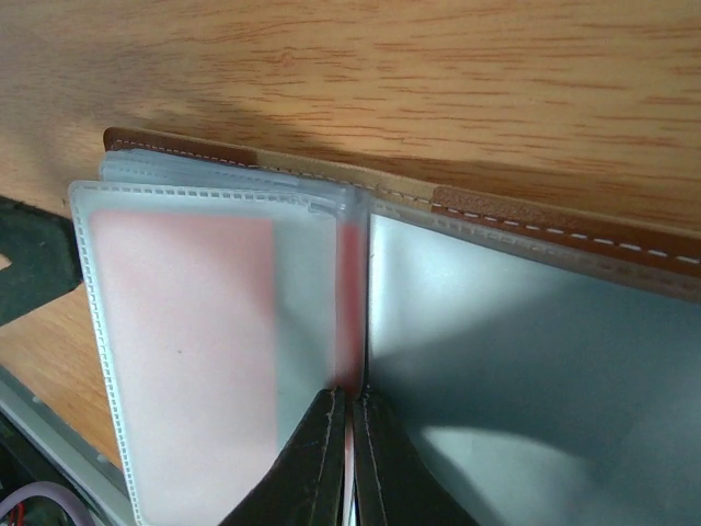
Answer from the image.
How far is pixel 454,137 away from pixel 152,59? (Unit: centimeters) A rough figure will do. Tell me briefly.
Pixel 152,59 lies at a distance from pixel 454,137 of about 8 cm.
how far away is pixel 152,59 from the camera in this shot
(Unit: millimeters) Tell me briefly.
Pixel 152,59 has a depth from the camera of 110 mm.
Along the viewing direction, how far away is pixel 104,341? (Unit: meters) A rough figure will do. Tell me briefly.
Pixel 104,341 is at a depth of 0.11 m.
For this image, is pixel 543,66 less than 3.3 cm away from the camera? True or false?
False
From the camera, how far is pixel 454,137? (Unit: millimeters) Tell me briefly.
Pixel 454,137 appears at a camera distance of 71 mm.
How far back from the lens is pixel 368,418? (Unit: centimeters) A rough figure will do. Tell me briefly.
Looking through the camera, pixel 368,418 is about 8 cm away.
